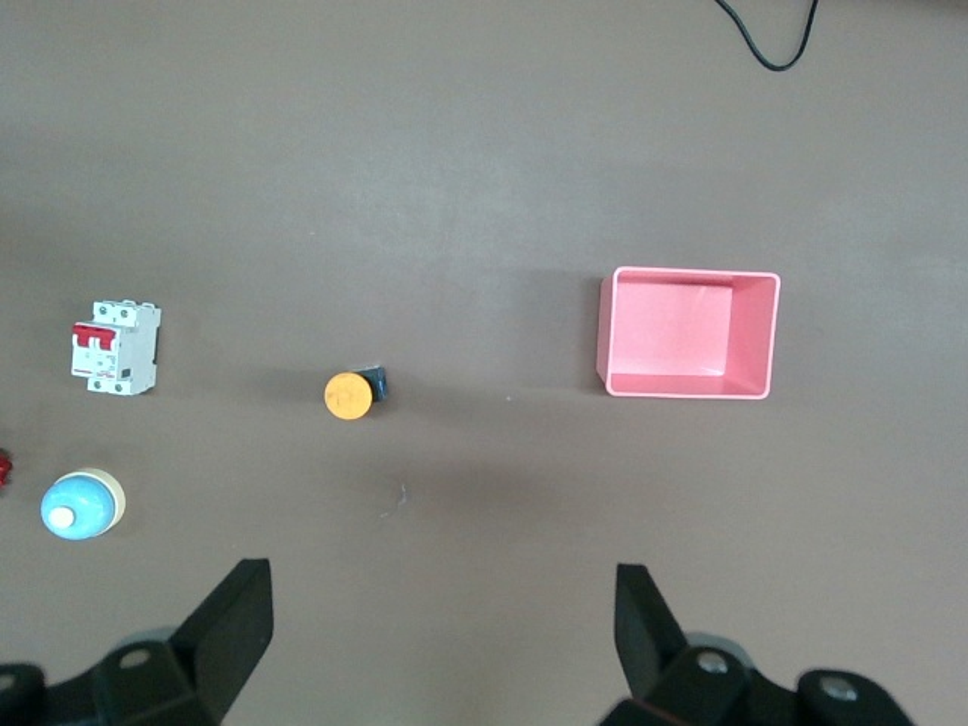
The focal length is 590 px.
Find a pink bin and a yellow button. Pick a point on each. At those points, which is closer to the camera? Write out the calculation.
Pink bin: at (684, 333), depth ≈ 56.6 cm
Yellow button: at (348, 394), depth ≈ 47.9 cm
Depths: 47.9 < 56.6
Answer: yellow button
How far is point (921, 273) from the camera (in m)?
0.571
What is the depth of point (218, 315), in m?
0.539
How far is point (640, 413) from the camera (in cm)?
57.5
